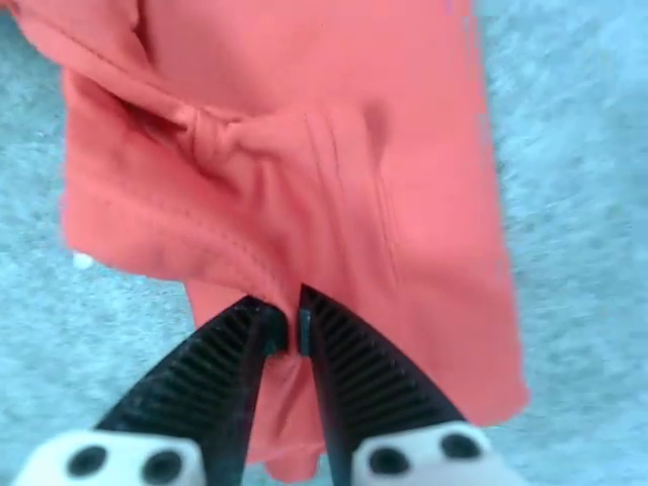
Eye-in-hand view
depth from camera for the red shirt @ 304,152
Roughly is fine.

15 centimeters

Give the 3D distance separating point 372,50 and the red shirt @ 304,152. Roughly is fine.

4 centimeters

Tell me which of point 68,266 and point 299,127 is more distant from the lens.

point 68,266

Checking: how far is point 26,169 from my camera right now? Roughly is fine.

16 centimeters

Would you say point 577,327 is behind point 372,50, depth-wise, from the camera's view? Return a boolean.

true

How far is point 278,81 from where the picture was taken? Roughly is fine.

14 centimeters

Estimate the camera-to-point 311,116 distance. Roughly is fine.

14 centimeters

